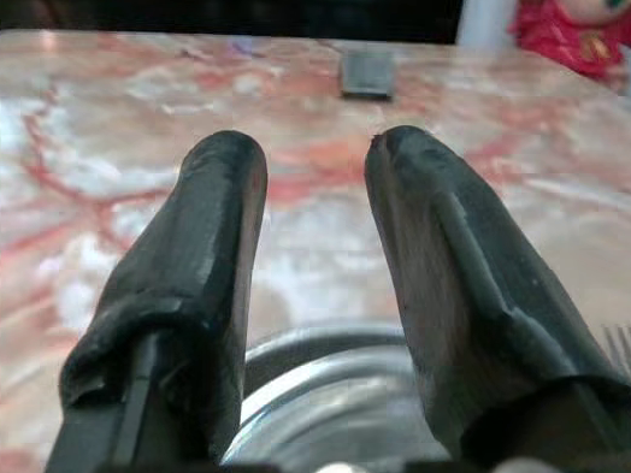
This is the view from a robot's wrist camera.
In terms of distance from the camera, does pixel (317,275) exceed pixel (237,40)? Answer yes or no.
no
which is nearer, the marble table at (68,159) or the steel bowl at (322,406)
the steel bowl
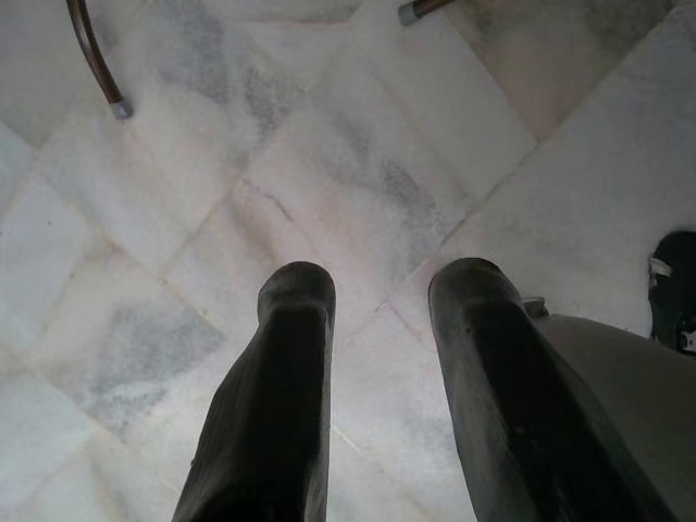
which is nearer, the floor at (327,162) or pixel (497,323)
pixel (497,323)
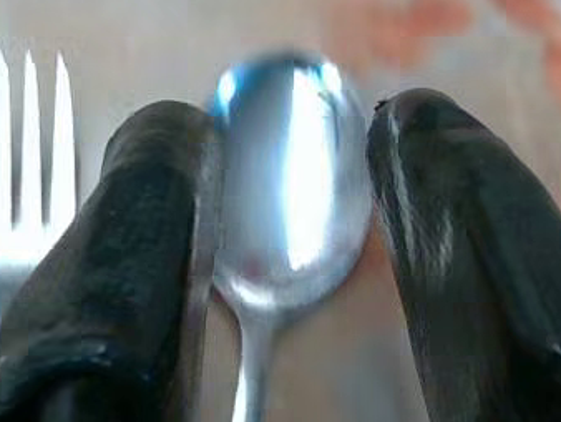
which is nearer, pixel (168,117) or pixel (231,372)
pixel (168,117)
